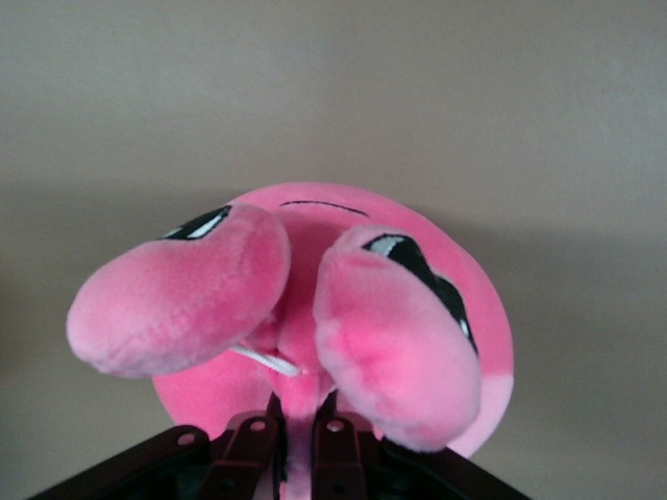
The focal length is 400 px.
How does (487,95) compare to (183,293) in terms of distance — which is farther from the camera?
(487,95)

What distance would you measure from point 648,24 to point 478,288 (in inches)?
6.77

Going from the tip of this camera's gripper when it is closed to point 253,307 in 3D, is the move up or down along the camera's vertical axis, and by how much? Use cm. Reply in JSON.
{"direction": "up", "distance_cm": 4.5}

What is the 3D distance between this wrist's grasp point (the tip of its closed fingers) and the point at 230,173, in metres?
0.152

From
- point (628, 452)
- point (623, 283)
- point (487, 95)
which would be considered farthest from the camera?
point (628, 452)

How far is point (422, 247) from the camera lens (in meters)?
0.218

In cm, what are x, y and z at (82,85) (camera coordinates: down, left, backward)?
(-10.3, 15.7, -24.7)

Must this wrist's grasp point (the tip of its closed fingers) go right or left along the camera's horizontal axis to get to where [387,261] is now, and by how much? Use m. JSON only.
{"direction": "right", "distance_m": 0.025}

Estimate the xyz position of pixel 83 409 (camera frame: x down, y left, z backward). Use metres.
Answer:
(0.120, 0.191, -0.303)

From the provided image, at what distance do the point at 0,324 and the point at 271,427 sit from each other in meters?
0.283

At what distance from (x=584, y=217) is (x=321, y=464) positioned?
0.753 feet

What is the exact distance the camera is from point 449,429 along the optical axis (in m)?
0.097

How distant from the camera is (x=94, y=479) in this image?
0.095m

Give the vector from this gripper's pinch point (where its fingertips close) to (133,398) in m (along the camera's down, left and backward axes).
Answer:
(0.049, 0.140, -0.134)

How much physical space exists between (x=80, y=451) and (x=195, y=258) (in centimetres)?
30.4

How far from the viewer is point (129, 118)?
25.0 cm

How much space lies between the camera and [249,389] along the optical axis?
0.147 m

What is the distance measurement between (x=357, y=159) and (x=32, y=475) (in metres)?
0.355

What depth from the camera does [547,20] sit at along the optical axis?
0.733 ft

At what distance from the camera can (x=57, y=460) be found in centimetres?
31.5

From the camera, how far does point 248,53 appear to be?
0.778ft

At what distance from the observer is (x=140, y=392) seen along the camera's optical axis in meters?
0.296

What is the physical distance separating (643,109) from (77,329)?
0.961 ft

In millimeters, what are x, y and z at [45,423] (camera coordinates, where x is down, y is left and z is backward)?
(132, 224, -308)

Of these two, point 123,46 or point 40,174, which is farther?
point 40,174

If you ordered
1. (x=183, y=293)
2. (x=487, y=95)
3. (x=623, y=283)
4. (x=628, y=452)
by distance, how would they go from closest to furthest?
1. (x=183, y=293)
2. (x=487, y=95)
3. (x=623, y=283)
4. (x=628, y=452)

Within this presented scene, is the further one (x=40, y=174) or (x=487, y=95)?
(x=40, y=174)
